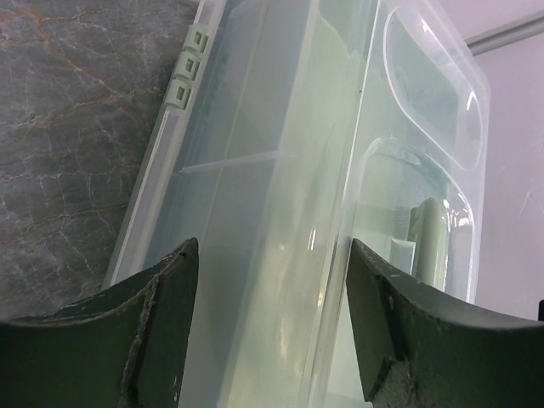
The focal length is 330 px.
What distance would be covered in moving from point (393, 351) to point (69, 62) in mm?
302

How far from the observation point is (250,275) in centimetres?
12.6

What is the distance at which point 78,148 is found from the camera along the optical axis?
26.3cm

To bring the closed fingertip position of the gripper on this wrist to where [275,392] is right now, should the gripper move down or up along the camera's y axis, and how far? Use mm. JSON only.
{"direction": "down", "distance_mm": 49}

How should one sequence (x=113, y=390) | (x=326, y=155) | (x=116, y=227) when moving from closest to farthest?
1. (x=113, y=390)
2. (x=326, y=155)
3. (x=116, y=227)

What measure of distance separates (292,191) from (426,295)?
0.07 m

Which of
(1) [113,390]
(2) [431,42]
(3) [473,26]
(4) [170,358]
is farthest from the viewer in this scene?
(3) [473,26]

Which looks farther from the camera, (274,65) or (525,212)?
(525,212)

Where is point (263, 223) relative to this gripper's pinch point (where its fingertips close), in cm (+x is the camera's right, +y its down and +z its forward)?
(-0.3, -1.2, -1.8)

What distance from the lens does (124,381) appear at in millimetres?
73

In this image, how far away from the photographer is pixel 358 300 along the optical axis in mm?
121

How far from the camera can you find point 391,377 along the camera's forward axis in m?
0.09

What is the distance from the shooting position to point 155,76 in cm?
30.6

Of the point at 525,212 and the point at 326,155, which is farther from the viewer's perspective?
the point at 525,212

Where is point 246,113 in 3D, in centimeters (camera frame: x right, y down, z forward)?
(-1.5, -4.4, 16.1)

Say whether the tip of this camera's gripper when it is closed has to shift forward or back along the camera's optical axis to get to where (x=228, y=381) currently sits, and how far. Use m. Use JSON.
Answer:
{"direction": "back", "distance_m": 0.032}

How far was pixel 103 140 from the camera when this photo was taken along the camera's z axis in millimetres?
275

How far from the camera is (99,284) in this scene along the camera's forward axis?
0.27 meters

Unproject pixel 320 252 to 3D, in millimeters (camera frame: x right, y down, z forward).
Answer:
(18, 20, 140)

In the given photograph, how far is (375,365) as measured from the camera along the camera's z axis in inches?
4.03

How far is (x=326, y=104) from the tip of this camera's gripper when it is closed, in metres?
0.07

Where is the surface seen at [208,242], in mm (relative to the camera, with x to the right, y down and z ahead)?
(-31, 17, 149)

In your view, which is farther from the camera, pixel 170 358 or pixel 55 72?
pixel 55 72

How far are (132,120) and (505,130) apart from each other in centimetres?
66.0

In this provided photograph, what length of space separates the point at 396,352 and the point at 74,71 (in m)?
0.30

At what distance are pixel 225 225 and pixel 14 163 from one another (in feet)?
0.64

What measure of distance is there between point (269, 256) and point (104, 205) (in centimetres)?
20.3
